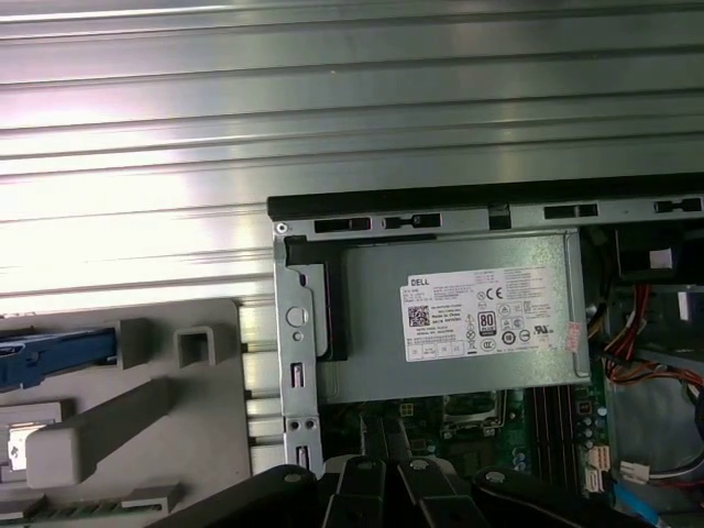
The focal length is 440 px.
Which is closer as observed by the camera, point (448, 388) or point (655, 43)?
point (448, 388)

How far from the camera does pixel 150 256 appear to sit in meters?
0.37

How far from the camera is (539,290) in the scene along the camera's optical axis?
21.9 cm

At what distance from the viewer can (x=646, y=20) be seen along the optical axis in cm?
39.6

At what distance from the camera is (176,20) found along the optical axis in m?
0.38

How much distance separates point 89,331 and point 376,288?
22.1 cm

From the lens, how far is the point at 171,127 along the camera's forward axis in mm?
379

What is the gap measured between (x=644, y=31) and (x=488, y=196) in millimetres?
331

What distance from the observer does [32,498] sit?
354mm

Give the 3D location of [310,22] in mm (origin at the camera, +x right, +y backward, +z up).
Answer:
(-37, -386, 221)

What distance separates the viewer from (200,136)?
379 millimetres

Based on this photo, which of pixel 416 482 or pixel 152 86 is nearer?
pixel 416 482

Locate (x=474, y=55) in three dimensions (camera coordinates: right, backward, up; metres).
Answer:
(0.111, -0.389, 0.193)

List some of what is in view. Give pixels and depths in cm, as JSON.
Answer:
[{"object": "grey stand", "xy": [165, 406], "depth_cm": 35.7}, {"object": "disk", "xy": [50, 349], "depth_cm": 25.7}]

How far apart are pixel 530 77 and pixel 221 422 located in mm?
407

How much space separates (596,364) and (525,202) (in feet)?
0.72

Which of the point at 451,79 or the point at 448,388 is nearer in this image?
the point at 448,388

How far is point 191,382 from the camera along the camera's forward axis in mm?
365
